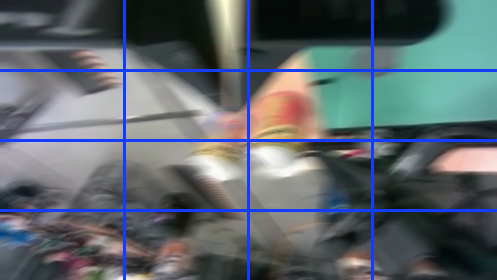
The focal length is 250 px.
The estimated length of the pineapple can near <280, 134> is 0.114 m.
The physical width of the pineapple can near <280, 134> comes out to 0.061 m.
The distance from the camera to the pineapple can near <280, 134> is 0.313 m.
